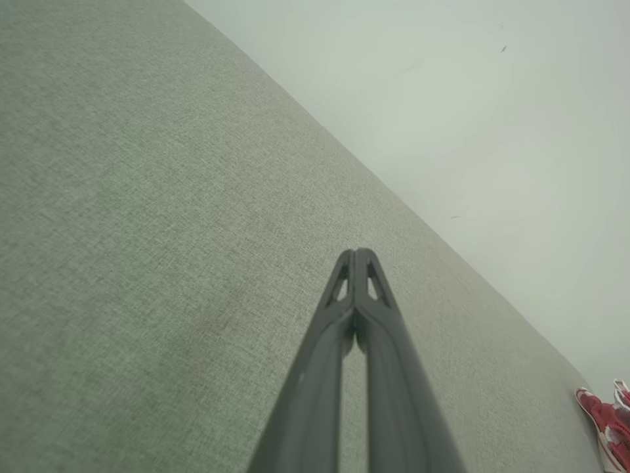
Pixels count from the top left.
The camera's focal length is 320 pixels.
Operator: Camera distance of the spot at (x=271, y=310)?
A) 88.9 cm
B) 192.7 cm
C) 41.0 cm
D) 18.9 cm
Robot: D
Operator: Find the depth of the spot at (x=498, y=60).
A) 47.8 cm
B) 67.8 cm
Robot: A
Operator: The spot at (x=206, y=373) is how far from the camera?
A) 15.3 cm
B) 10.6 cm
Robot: A
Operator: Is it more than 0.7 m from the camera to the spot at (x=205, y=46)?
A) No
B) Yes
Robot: A
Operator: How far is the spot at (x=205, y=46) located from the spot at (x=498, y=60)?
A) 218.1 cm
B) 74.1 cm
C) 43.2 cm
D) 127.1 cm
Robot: C
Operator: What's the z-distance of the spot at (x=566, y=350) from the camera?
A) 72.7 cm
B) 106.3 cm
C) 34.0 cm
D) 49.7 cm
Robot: A
